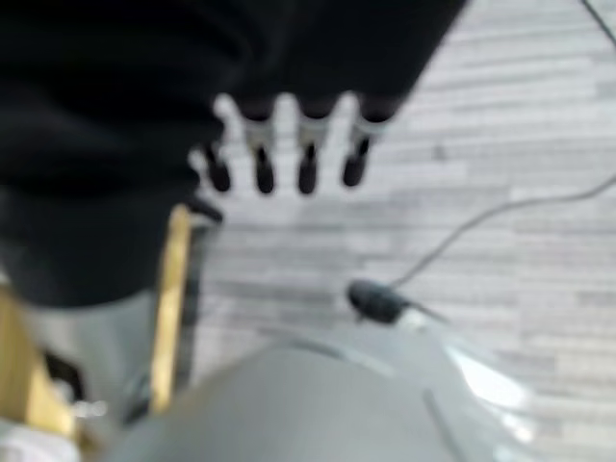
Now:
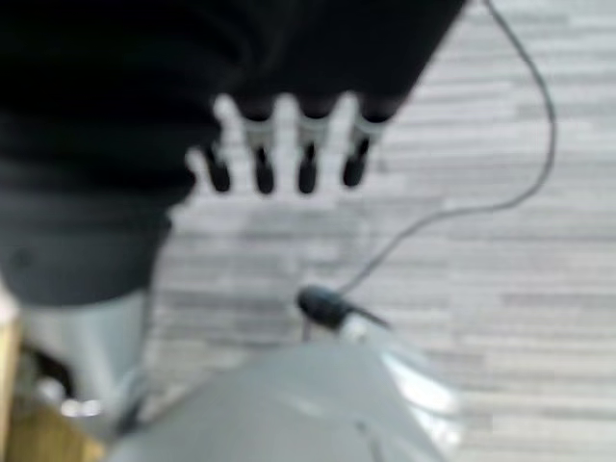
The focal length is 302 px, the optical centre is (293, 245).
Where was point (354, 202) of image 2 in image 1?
[408, 193]
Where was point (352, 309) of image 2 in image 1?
[408, 304]
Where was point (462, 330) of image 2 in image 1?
[531, 330]
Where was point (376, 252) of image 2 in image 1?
[434, 245]
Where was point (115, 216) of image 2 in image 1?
moved
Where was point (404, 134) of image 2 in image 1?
[463, 118]
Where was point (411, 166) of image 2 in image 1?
[473, 152]
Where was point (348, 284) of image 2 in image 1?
[402, 278]
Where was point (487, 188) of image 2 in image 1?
[562, 175]
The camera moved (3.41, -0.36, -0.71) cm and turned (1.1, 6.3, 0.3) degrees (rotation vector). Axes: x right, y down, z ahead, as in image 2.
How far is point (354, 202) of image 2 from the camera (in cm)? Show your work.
Match in image 1: (408, 193)
Lens distortion: small
Corrected for the turn = (408, 193) rotated by (-1.1, -6.3, -0.3) degrees = (371, 200)
Disparity in x = 371 - 354 = 17 px
Pixels from centre = 371 - 293 = 78 px
Depth = (focal length · move right - pixels from centre · move ahead) / disparity = (302 · 3.41 - 78 · (-0.71)) / 17 = (1029.82 - (-55.38)) / 17 = 1085.2 / 17 = 63.8 cm
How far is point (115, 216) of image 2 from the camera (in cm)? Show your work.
Match in image 1: it moved, so can't triangulate
Depth by eye ≈ 12.5 cm
